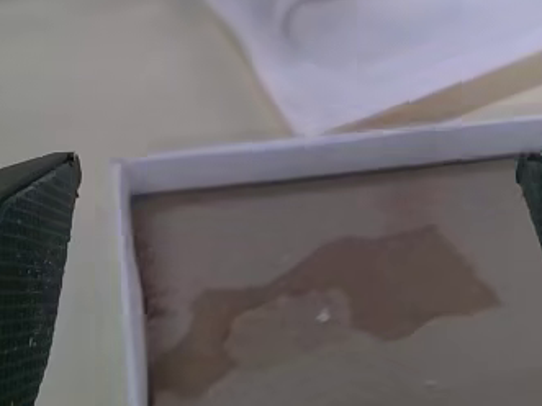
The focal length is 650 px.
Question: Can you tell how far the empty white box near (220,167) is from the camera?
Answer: 21.2 cm

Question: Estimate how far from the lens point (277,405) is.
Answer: 17.9 cm

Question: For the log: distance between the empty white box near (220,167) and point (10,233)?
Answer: 14.0 cm

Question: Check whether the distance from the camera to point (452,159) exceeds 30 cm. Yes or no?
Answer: no

